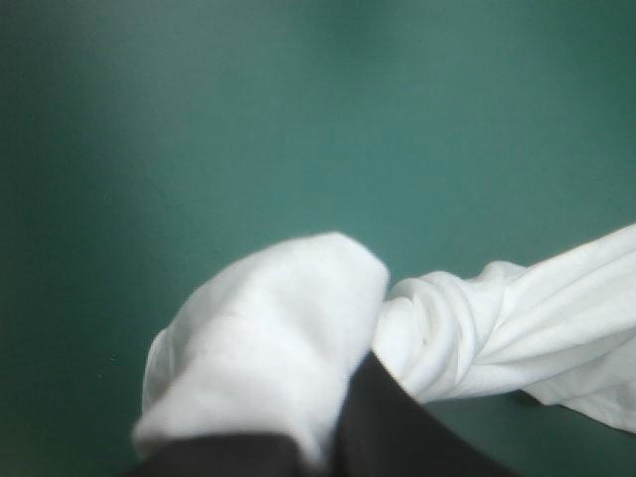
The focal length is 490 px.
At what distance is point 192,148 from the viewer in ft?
1.44

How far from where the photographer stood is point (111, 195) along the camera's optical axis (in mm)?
409

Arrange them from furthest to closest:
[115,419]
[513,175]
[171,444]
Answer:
[513,175], [115,419], [171,444]

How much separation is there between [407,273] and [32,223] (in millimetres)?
307

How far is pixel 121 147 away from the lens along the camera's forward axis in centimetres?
42.8

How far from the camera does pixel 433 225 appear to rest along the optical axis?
0.45m

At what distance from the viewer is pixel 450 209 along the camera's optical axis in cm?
45.8

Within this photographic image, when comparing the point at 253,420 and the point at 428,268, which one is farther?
the point at 428,268

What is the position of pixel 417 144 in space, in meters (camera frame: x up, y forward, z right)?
(0.068, 0.481, 0.102)

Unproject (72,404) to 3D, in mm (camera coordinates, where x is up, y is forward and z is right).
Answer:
(-132, 343, -167)

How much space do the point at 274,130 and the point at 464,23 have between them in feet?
0.88

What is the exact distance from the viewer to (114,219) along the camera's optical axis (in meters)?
0.40

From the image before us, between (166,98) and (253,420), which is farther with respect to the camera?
(166,98)

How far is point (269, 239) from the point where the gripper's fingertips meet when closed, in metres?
0.30

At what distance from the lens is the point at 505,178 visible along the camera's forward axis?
18.99 inches

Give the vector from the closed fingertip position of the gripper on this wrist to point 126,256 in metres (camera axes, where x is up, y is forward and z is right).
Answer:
(-0.003, 0.271, -0.150)

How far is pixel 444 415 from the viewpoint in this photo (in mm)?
395

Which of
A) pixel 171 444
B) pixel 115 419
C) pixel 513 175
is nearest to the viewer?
pixel 171 444

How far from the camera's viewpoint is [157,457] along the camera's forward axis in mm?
62

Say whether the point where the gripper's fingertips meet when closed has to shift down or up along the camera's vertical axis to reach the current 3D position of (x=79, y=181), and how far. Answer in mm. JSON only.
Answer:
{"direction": "up", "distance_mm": 59}

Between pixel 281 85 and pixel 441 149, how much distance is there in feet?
0.55

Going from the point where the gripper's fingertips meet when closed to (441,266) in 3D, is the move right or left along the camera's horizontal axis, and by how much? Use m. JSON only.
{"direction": "right", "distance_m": 0.111}

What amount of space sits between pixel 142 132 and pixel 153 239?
103 mm

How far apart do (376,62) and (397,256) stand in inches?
8.46

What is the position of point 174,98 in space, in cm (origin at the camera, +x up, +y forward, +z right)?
(10.7, 45.7, -12.9)

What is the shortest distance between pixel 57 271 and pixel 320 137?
249 mm

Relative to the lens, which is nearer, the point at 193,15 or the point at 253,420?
the point at 253,420
